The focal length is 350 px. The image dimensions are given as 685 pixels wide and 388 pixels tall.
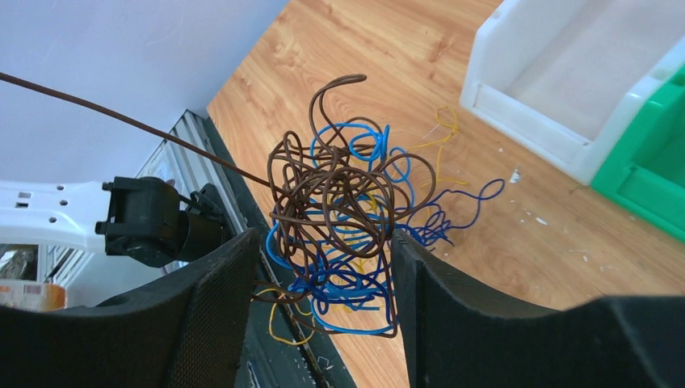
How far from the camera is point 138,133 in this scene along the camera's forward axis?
64.6cm

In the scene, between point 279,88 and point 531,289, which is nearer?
point 531,289

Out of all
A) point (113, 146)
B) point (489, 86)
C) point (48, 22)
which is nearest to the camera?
point (489, 86)

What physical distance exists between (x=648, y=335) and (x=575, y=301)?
257 mm

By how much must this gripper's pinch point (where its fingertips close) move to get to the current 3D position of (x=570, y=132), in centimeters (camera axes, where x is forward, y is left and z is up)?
(8.4, -16.3, 6.0)

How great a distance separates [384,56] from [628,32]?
0.747 ft

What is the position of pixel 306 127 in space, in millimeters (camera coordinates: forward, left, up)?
(454, 43, 84)

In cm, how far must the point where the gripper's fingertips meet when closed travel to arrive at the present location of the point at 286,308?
26.9

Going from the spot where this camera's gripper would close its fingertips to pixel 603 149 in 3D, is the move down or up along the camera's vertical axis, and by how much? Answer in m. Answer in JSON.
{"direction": "up", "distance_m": 0.046}

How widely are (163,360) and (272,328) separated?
339 millimetres

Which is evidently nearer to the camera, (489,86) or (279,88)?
(489,86)

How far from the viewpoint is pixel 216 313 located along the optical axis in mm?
93

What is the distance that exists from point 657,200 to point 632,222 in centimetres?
4.1

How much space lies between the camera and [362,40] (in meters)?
0.45

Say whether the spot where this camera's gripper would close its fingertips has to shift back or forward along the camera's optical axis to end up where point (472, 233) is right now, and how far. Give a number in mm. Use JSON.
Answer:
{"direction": "forward", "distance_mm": 145}

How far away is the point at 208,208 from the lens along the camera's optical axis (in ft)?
1.58

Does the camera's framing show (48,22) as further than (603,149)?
Yes

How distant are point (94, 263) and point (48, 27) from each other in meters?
0.42

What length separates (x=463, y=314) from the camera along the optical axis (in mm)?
62

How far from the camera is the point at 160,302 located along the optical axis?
70 mm

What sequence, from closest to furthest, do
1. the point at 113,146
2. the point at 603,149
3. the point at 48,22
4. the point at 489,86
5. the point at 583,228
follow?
the point at 603,149 → the point at 583,228 → the point at 489,86 → the point at 48,22 → the point at 113,146

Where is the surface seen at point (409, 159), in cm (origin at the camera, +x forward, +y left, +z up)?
(34.9, -7.0, 3.2)

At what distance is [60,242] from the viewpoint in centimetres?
33.5

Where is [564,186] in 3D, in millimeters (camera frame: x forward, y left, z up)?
(266, -173, 4)

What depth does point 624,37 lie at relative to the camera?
273 millimetres

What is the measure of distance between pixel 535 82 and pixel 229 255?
30.4cm

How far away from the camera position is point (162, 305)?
0.222 ft
